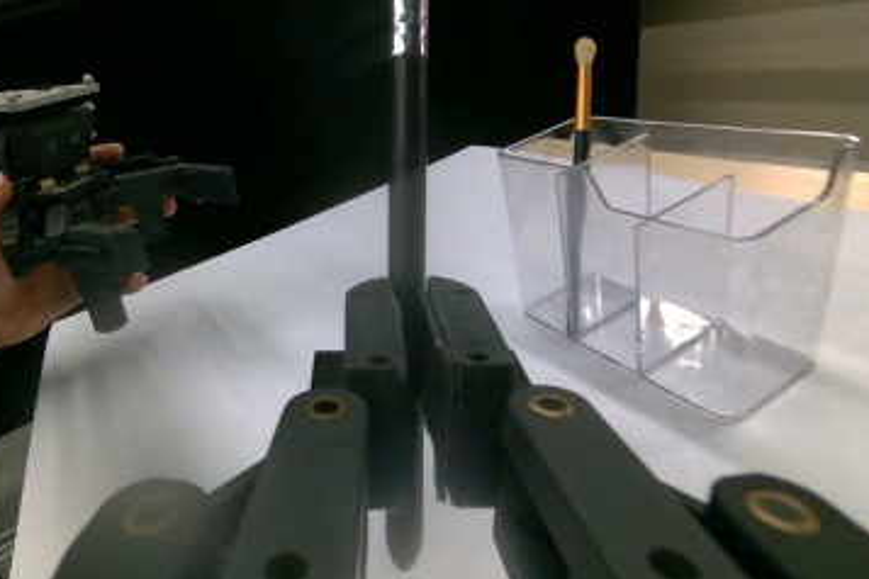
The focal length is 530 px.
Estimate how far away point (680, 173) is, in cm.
24.5
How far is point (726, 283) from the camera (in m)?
0.187
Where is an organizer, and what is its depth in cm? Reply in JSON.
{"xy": [675, 234], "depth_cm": 19.6}
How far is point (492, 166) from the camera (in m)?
0.549
